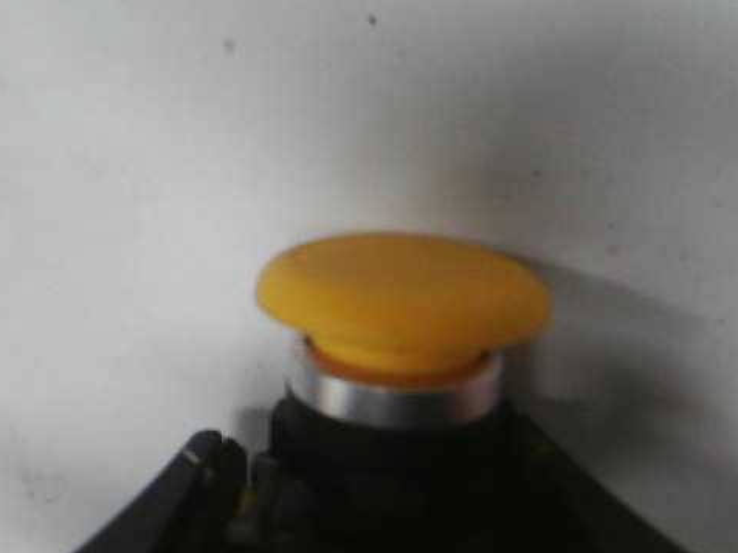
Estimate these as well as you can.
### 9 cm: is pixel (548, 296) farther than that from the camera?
yes

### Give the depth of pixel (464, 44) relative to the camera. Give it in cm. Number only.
11.1

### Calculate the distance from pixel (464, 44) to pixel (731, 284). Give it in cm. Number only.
5.2

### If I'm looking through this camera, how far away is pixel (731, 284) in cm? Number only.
11.3

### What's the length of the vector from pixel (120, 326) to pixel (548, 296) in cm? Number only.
7.0

